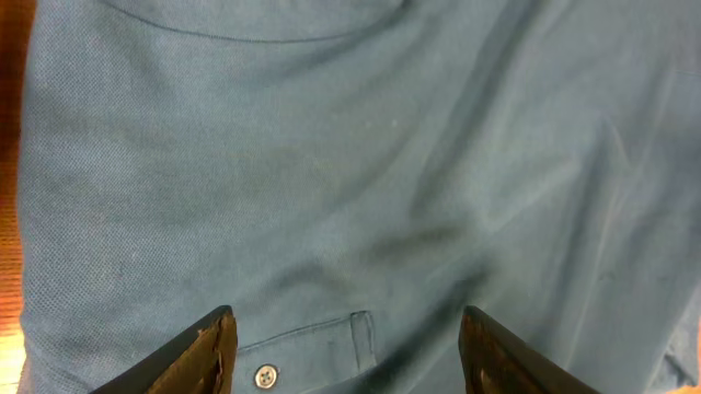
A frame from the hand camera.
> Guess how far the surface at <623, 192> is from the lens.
31cm.
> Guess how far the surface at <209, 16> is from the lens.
20cm.
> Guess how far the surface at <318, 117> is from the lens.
22cm.
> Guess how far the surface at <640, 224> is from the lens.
32cm.
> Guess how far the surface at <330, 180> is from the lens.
22cm.
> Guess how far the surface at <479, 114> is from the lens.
26cm.
